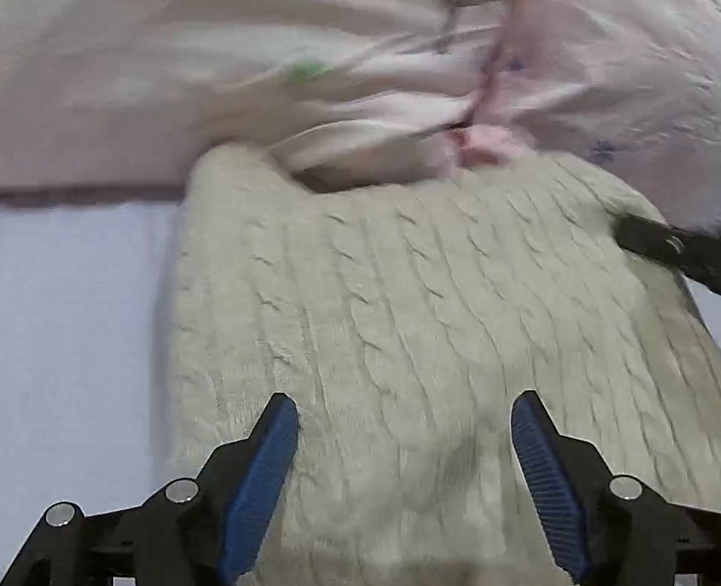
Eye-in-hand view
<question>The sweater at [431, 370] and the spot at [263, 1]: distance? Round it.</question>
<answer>0.22m</answer>
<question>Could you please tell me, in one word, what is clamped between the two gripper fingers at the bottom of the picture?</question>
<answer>Nothing</answer>
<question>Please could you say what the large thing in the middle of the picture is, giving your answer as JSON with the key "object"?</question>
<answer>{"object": "cream cable-knit item, probably a sweater"}</answer>
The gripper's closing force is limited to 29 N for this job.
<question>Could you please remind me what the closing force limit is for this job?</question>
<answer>The closing force limit is 29 N.</answer>
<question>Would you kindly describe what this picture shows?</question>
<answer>A cream cable-knit item, which looks like a sweater, lies on a white surface in front of pale pink patterned fabric, with an open gripper in the foreground and a dark tool at the right.</answer>
